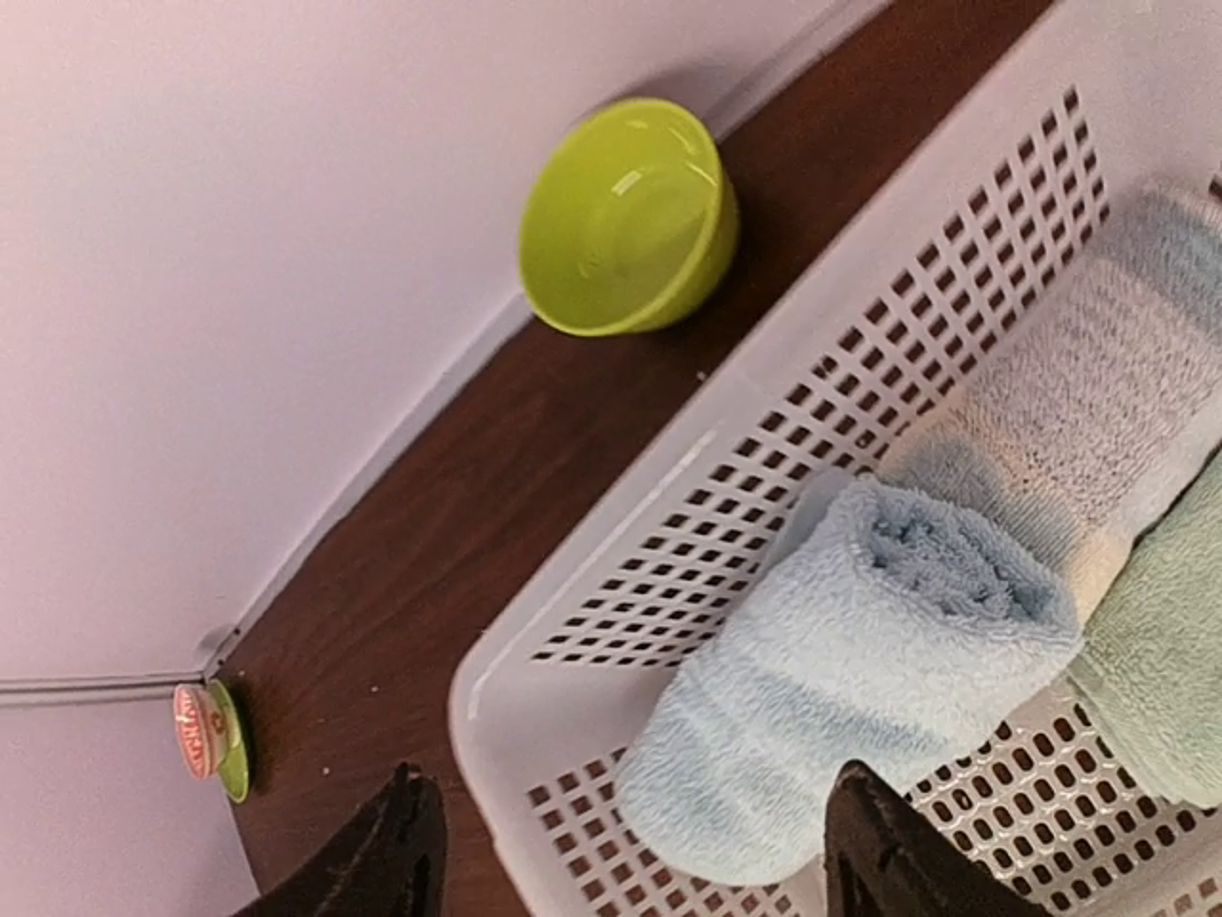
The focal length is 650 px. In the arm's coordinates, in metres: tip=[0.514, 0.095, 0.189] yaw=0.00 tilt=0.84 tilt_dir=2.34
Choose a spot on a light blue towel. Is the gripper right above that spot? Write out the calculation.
Light blue towel: at (841, 707)
Going straight down, the gripper lands at: (832, 693)
Error right in the picture ~ 0.000 m
Error up in the picture ~ -0.005 m
Picture right, in the arm's axes = (cos(yaw), sin(yaw)) = (cos(0.00), sin(0.00)) = (1.000, 0.000)
Picture up, in the arm's axes = (-sin(yaw), cos(yaw)) = (0.000, 1.000)
Move = error right * picture right + error up * picture up = 0.000 * (1.000, 0.000) + (-0.005) * (0.000, 1.000) = (0.000, -0.005) m
New position = tip + move = (0.514, 0.095) + (0.000, -0.005) = (0.514, 0.090) m
Length of the move = sqrt(0.000**2 + (-0.005)**2) = 0.005 m
Lined up (within 0.02 m)? 0.005 < 0.02, so yes
